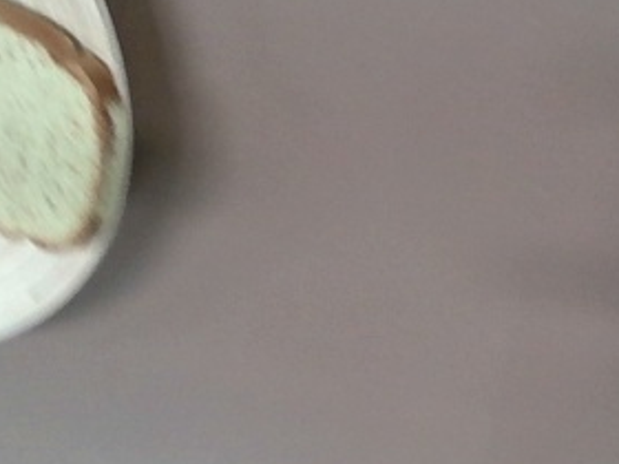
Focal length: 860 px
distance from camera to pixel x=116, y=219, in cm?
44.7 cm
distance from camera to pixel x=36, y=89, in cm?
42.3 cm
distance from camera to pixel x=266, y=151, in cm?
44.2 cm
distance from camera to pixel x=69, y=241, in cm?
44.7 cm
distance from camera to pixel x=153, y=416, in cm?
52.9 cm
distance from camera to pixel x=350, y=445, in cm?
50.2 cm
